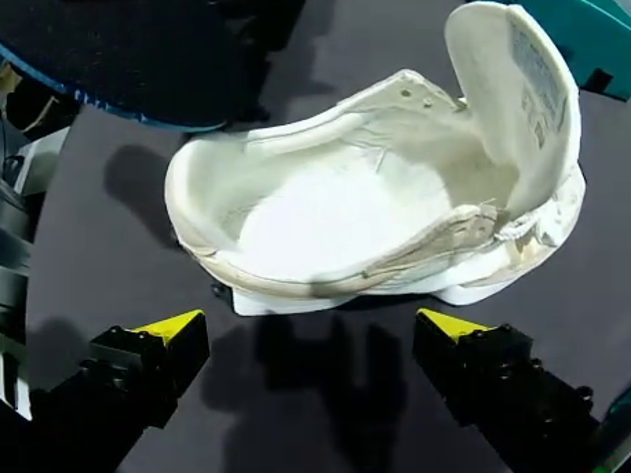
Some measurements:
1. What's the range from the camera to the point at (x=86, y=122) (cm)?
Around 27.5 cm.
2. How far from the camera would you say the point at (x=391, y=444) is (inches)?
That's 6.3 in.
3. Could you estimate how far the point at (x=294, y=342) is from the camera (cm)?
Close to 18.9 cm.
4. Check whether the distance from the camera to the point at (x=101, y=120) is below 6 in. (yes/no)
No
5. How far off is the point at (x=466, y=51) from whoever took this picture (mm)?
Estimated at 86 mm.
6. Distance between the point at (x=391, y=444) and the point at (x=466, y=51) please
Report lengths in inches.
Estimated: 9.0 in.
